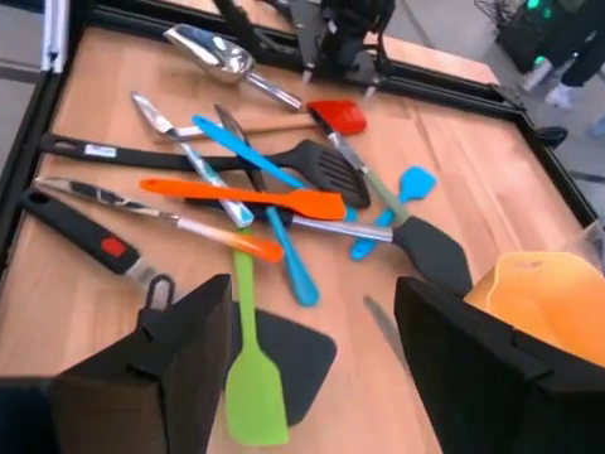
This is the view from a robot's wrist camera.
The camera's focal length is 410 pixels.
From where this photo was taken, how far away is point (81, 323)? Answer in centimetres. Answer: roughly 29.8 centimetres
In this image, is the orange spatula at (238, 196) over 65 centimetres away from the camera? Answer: no
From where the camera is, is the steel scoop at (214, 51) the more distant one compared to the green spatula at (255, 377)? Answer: yes
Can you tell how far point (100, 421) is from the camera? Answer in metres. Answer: roughly 0.041 metres
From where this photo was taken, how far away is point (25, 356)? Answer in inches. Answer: roughly 10.8 inches
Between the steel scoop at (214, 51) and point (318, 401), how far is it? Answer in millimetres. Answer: roughly 421 millimetres
